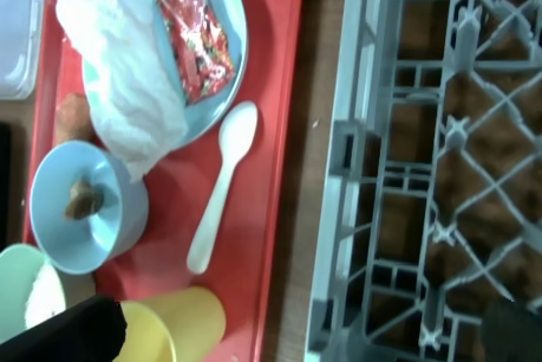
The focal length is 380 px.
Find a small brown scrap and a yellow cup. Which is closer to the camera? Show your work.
Small brown scrap: pixel (80, 199), depth: about 35.6 cm
Yellow cup: pixel (180, 328), depth: about 27.6 cm
Compare the depths: 27.6 < 35.6
Answer: yellow cup
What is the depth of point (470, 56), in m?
0.23
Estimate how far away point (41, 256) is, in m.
0.38
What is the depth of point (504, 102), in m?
0.24
